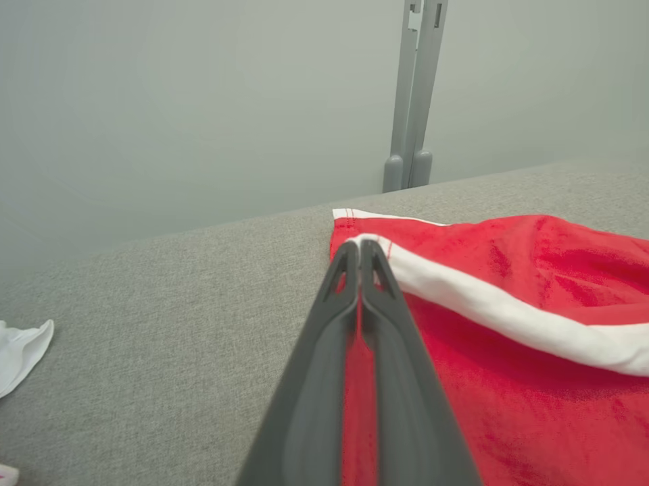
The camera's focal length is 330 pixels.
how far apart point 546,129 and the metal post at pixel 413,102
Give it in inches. About 13.9 in.
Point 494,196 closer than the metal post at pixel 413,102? Yes.
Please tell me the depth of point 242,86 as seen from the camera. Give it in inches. About 19.7 in.
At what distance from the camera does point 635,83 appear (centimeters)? About 66.3 cm.
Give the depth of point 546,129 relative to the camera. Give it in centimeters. About 69.9 cm.
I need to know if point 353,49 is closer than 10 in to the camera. No.
